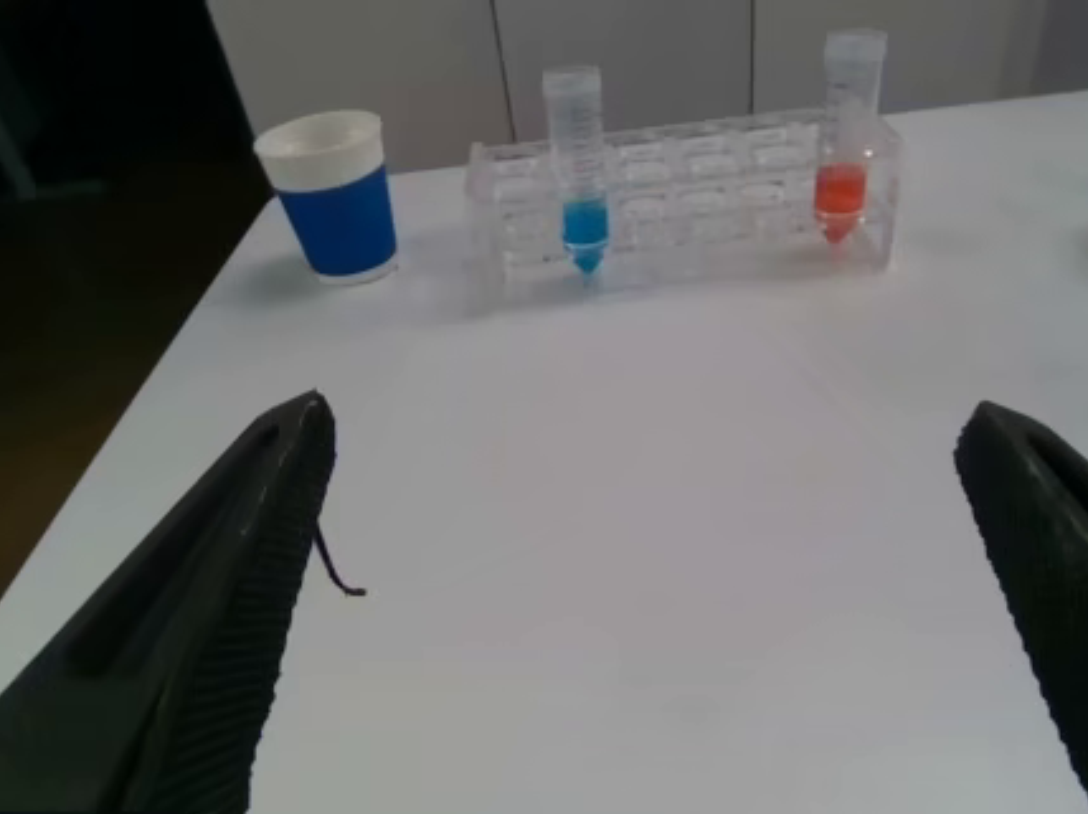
From this photo, how wide is the blue-banded paper cup (mm)?
61
Give me a length estimate for the blue-banded paper cup. I need it in mm.
108
